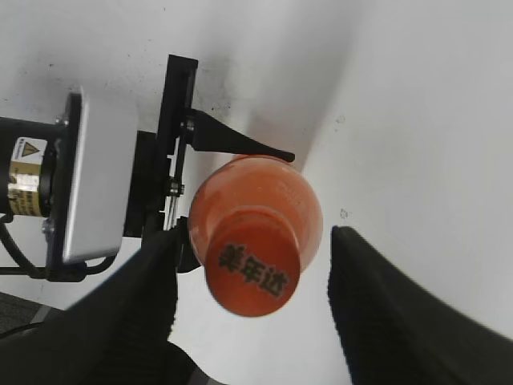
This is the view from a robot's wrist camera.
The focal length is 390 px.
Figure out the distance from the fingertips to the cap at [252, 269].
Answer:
14 mm
